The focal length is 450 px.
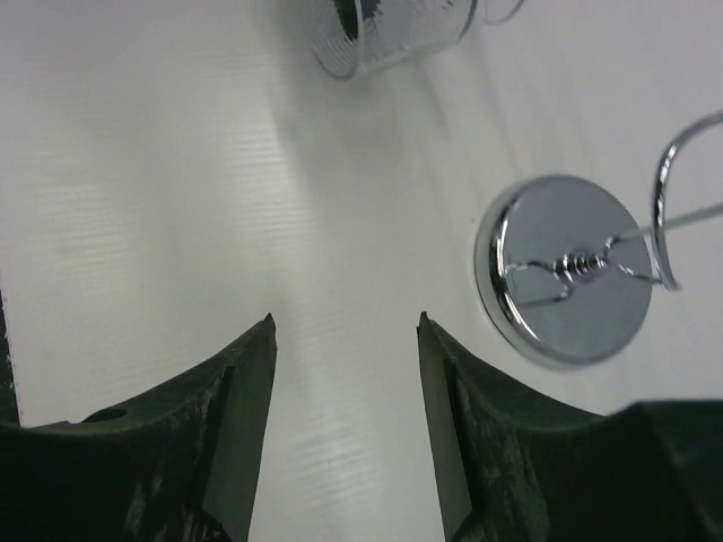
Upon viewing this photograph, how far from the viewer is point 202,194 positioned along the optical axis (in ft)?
0.921

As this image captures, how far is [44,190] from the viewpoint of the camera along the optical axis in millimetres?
257

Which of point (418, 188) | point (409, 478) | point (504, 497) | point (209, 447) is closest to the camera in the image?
point (504, 497)

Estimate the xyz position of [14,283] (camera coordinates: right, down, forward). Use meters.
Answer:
(-0.197, 0.006, 0.246)

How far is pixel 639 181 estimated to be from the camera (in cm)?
37.9

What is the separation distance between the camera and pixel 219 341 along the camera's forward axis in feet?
0.886

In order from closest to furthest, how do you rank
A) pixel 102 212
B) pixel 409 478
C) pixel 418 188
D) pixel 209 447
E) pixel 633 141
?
1. pixel 209 447
2. pixel 102 212
3. pixel 409 478
4. pixel 418 188
5. pixel 633 141

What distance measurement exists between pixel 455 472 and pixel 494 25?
14.86 inches

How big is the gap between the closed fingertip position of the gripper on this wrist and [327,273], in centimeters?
14.8

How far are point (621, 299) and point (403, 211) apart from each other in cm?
17.6

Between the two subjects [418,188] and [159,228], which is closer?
[159,228]

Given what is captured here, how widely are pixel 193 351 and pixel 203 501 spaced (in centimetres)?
19.6

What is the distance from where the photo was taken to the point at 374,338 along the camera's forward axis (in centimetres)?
29.6

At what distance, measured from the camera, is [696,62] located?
42.1cm

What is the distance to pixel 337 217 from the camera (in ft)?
0.991

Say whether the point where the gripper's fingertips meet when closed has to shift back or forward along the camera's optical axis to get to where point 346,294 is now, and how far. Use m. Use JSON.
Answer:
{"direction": "forward", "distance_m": 0.146}

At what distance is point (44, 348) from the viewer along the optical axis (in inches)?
9.64

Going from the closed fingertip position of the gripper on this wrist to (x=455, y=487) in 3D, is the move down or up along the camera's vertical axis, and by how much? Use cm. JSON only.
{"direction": "down", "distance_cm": 2.5}

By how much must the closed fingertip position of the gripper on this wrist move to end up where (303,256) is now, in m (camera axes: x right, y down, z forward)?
(-0.034, -0.030, 0.143)

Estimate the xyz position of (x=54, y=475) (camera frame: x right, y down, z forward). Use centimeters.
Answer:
(-3.4, 2.2, 4.8)

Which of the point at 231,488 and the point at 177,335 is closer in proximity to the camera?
the point at 231,488

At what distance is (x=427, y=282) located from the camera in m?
0.312

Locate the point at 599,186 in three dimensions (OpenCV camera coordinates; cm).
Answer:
(18.4, -6.8, 34.6)

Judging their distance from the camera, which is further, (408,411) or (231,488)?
(408,411)

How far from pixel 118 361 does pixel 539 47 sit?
0.396 m

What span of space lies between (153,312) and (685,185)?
445mm

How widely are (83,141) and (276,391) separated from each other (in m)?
0.192
